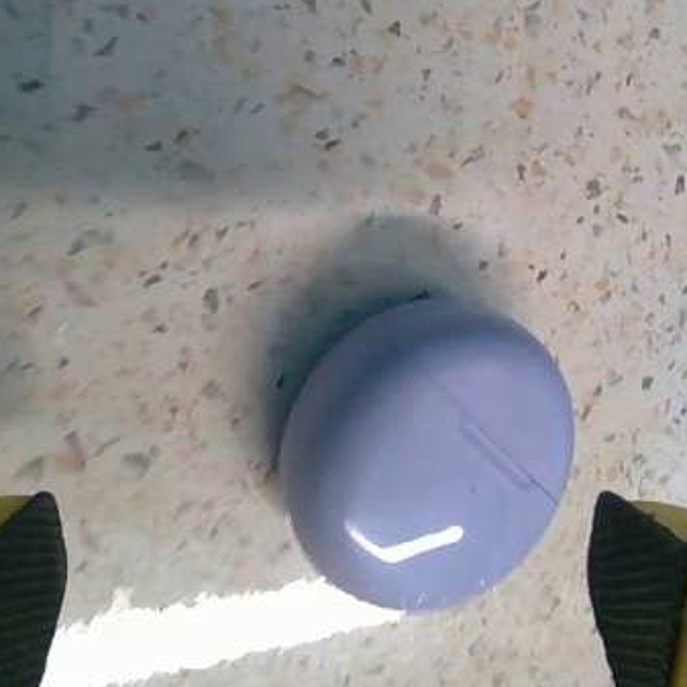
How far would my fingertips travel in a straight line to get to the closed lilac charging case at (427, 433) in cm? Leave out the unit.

2.5

